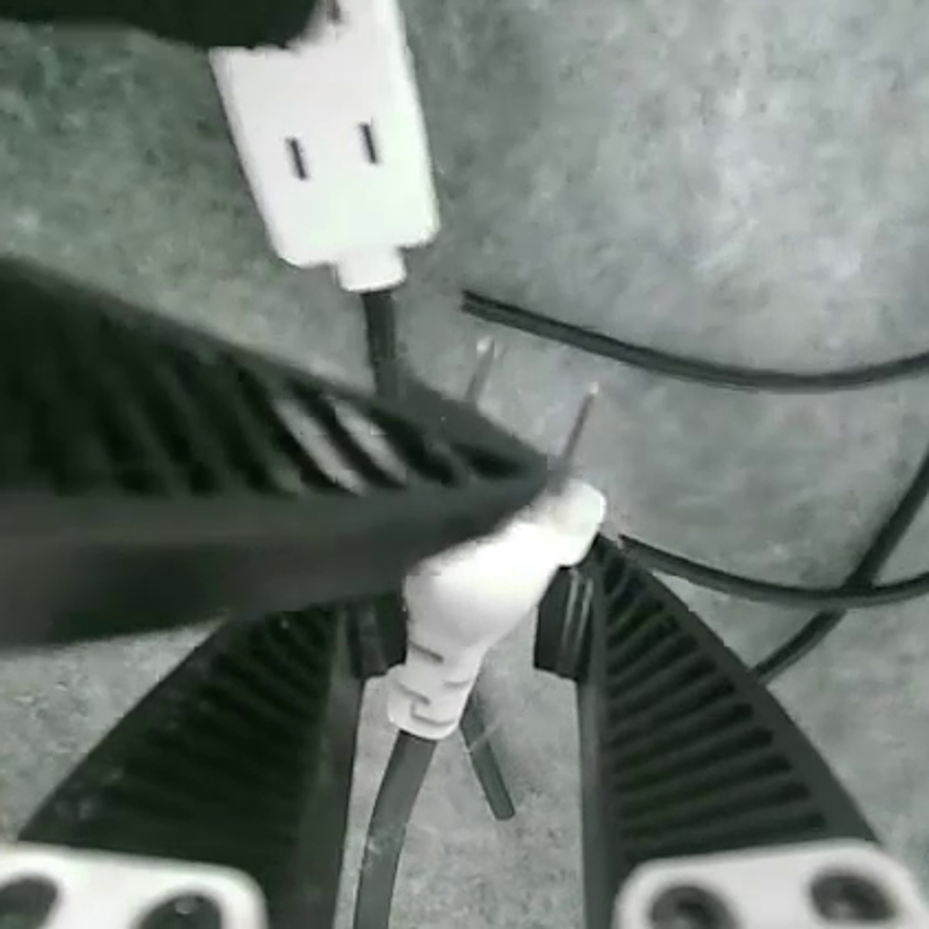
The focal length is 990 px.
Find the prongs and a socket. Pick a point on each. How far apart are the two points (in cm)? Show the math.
Prongs: at (581, 420), depth ≈ 20.4 cm
Socket: at (323, 124), depth ≈ 16.2 cm
Gap in the image plane ≈ 6.6 cm
Depth gap = 20.4 - 16.2 = 4.2 cm
Total distance = √(gap in the image plane² + depth gap²) = √(6.6² + 4.2²) = 7.8 cm
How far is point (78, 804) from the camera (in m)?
0.080
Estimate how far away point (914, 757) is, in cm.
24.2
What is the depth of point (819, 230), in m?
0.195
